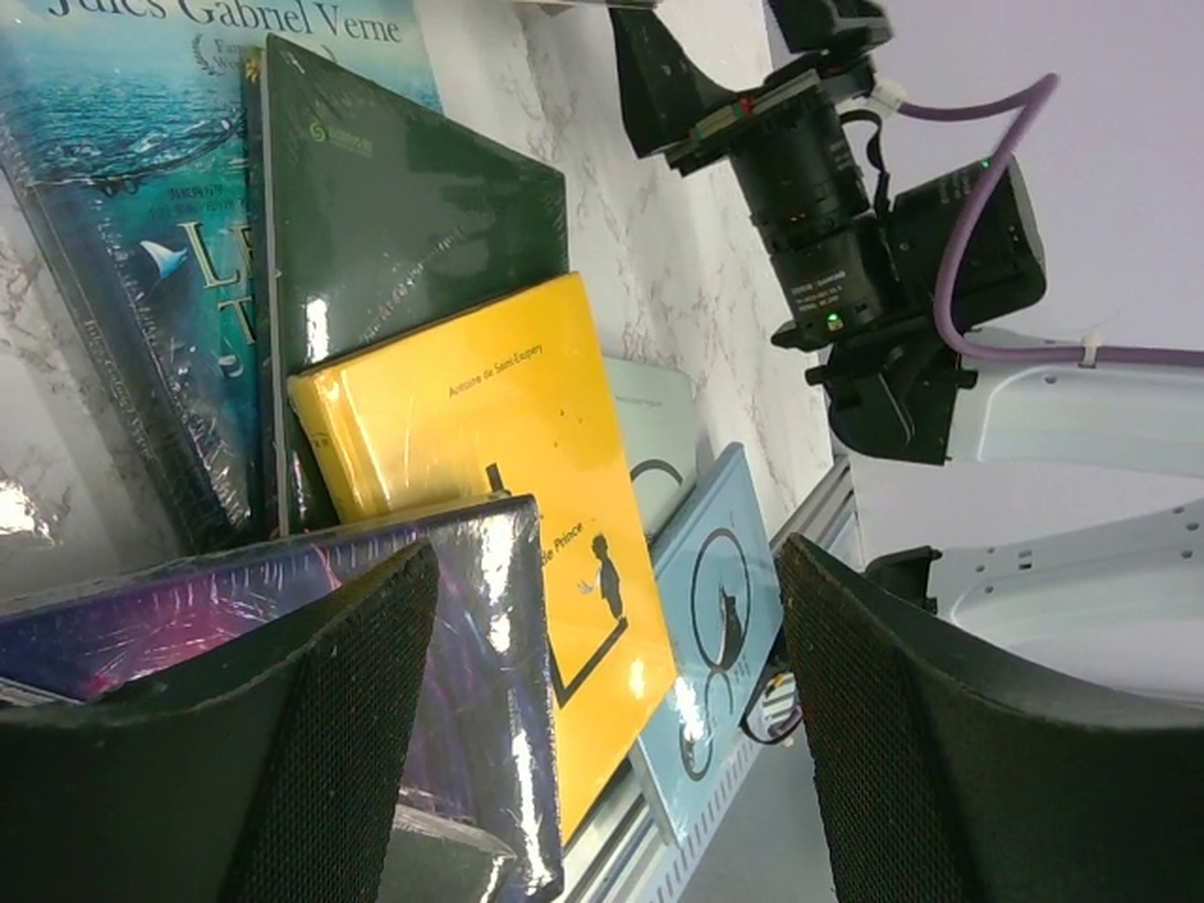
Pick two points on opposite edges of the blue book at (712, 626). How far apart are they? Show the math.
Physical size ≈ 24.1 cm
Edges: (690, 828), (732, 445)
Size in the image = sqrt((732 - 690)^2 + (828 - 445)^2) = 385 px
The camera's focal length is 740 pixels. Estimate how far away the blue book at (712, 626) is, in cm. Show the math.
Distance from the camera = focal length * physical size / size in the image = 740 * 24.1 / 385 = 46.3 cm
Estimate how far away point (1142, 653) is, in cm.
79.4
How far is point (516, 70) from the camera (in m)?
0.382
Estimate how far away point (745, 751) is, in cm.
56.6
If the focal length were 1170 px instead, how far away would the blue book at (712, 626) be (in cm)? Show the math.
Distance from the camera = focal length * physical size / size in the image = 1170 * 24.1 / 385 = 73.2 cm
